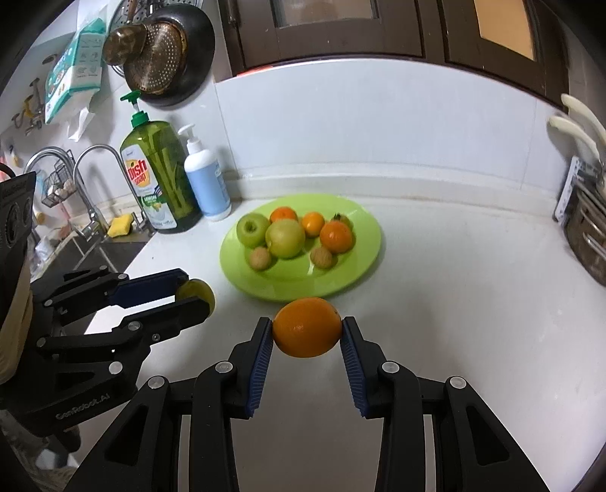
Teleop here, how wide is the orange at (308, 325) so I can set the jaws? 33mm
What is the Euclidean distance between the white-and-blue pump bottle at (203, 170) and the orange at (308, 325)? 339mm
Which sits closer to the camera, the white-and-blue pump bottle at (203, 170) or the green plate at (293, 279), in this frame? the green plate
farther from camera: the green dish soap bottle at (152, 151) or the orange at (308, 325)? the green dish soap bottle
